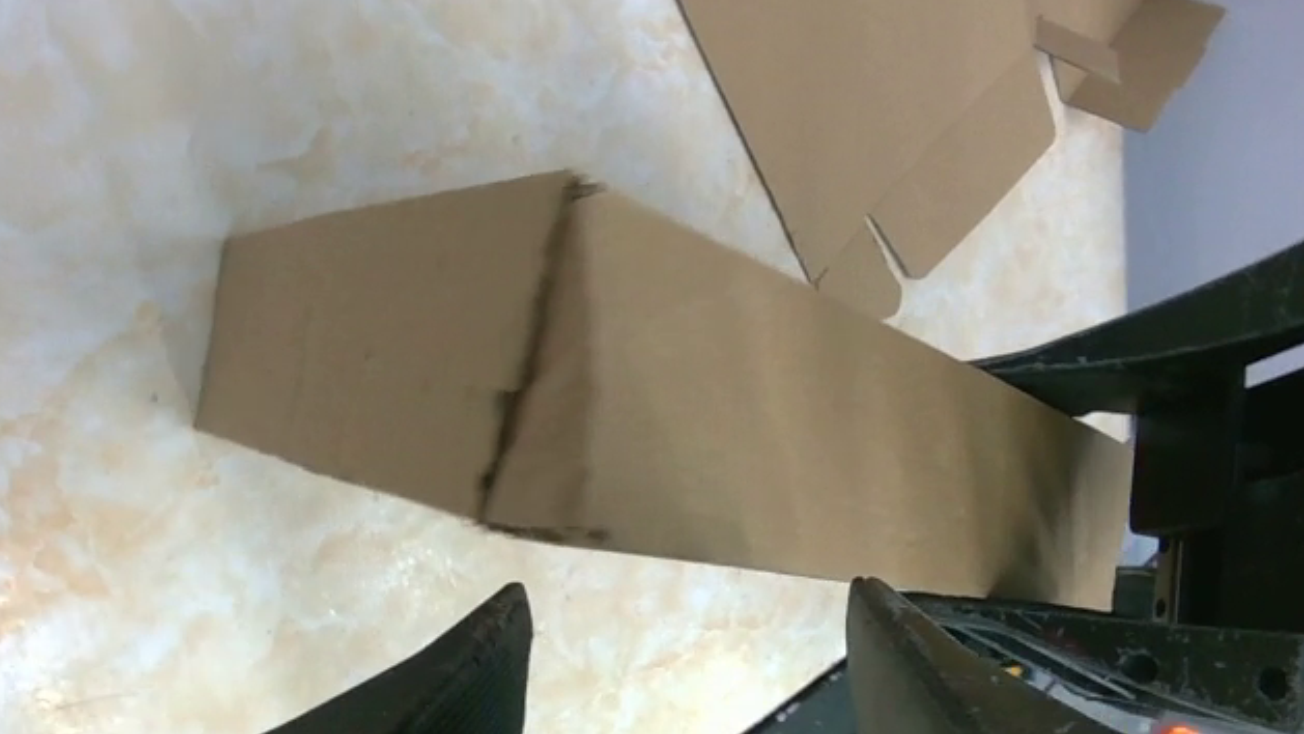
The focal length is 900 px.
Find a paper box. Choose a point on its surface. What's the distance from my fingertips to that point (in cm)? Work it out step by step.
Where the fingertips would meet: pixel (694, 602), depth: about 14.9 cm
Paper box: pixel (500, 349), depth: about 15.4 cm
Forward = object depth - fingertip depth = 15.4 - 14.9 = 0.5 cm
Right of the fingertips: about -3.3 cm
Down from the fingertips: about -4.3 cm
Straight-line distance = sqrt(forward^2 + right^2 + down^2) = sqrt(0.5^2 + (-3.3)^2 + (-4.3)^2) = 5.4 cm
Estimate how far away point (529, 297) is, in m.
0.149
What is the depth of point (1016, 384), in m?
0.266
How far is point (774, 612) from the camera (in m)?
0.478
